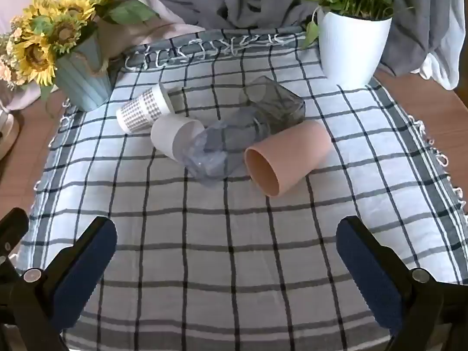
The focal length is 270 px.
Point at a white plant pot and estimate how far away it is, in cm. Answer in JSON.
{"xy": [352, 47], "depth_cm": 39.9}
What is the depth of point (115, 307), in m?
0.271
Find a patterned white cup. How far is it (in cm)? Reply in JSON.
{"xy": [144, 108], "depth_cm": 43.3}
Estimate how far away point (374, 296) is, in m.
0.067
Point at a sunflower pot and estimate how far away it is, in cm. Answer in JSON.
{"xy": [83, 78], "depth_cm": 47.3}
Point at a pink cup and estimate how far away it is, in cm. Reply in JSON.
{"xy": [287, 158], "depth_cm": 31.3}
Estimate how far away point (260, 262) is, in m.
0.295
